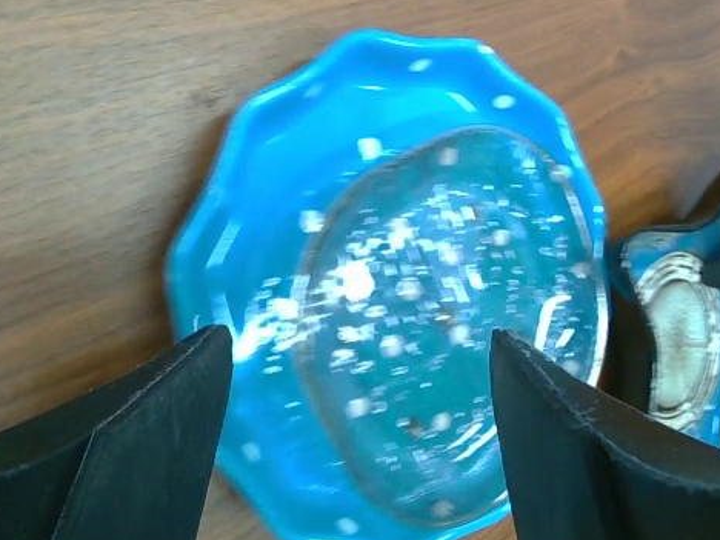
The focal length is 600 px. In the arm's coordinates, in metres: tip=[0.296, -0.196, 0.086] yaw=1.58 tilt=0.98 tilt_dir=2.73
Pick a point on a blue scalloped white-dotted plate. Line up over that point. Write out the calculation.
Blue scalloped white-dotted plate: pixel (399, 205)
Where the gripper would land: (282, 320)
Error right in the image ≈ 0.041 m
Error up in the image ≈ 0.039 m
Image right, in the arm's axes = (cos(yaw), sin(yaw)) = (cos(1.58), sin(1.58)) = (-0.009, 1.000)
Image up, in the arm's axes = (-sin(yaw), cos(yaw)) = (-1.000, -0.009)
Move = error right × image right + error up × image up = 0.041 × (-0.009, 1.000) + 0.039 × (-1.000, -0.009) = (-0.039, 0.041) m
Target = tip + move = (0.296, -0.196) + (-0.039, 0.041) = (0.257, -0.155) m
Length of the move = √((-0.039)² + 0.041²) = 0.057 m
Already lined up (within 0.02 m)? 0.057 ≥ 0.02, so no
